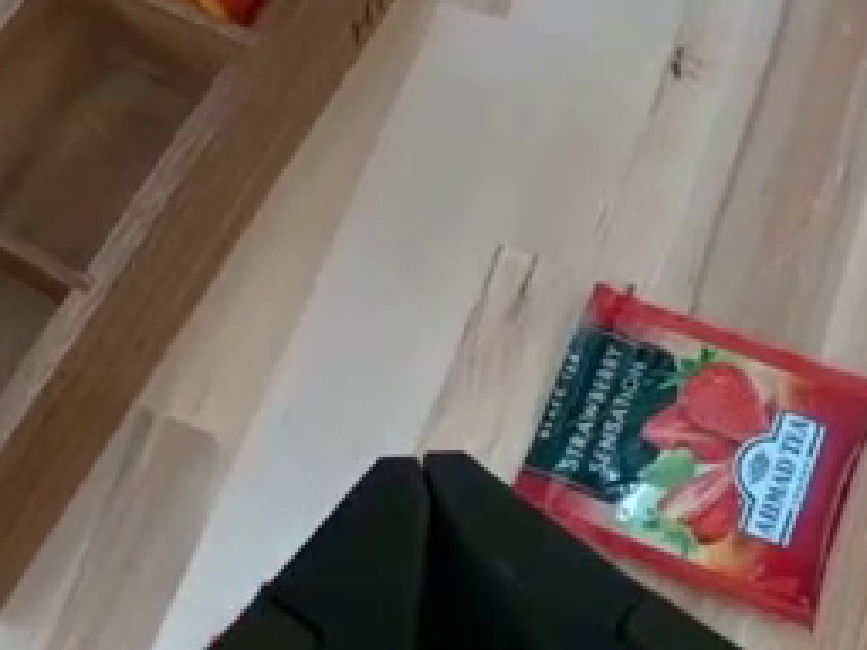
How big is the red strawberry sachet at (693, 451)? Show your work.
Physical size ~ 7.4 cm
Endpoints: (550, 399), (843, 506)
Size in the image = sqrt((843 - 550)**2 + (506 - 399)**2) = 312 px
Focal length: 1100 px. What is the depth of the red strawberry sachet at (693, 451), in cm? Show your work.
Depth = focal length * physical size / size in the image = 1100 * 7.4 / 312 = 26.1 cm
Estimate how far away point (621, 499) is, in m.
0.271
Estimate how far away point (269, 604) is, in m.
0.074
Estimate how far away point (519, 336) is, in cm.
29.3
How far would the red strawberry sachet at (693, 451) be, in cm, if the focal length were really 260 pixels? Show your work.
Depth = focal length * physical size / size in the image = 260 * 7.4 / 312 = 6.2 cm
